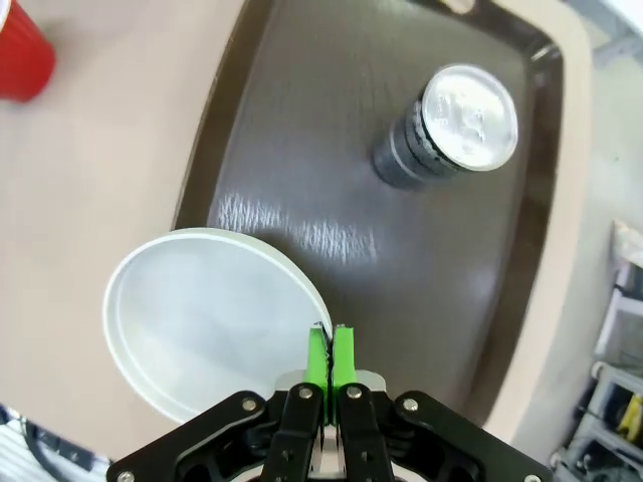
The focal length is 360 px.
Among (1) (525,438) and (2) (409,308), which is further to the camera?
(1) (525,438)

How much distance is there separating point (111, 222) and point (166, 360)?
0.459 feet

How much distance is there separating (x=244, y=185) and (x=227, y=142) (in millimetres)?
36

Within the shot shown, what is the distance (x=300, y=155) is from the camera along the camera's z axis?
26.8 cm

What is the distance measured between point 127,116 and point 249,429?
10.45 inches

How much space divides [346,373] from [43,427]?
360 mm

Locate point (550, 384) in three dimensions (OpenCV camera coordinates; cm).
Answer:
(93.1, 56.3, 124.9)

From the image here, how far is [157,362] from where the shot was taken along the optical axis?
0.602ft

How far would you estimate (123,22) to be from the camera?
24.4cm

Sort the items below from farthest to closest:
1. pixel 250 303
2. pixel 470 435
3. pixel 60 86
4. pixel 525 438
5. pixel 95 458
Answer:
pixel 525 438 > pixel 95 458 > pixel 60 86 > pixel 250 303 > pixel 470 435

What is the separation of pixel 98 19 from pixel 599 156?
1.66 metres

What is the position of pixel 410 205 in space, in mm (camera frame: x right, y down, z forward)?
(66, -34, 280)

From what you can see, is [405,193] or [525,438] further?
[525,438]

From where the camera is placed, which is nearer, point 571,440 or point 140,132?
point 140,132

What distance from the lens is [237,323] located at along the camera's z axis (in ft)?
0.60

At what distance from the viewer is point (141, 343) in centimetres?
17.9

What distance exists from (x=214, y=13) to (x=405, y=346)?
1.063 feet

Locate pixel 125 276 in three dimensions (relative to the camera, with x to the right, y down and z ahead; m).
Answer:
(-0.099, 0.014, 0.161)

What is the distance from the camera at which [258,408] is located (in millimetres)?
98

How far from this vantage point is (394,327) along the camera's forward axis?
28.6 cm

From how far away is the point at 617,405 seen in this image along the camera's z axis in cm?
114.3

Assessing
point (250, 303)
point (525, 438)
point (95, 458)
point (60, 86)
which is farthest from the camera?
point (525, 438)

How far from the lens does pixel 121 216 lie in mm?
259
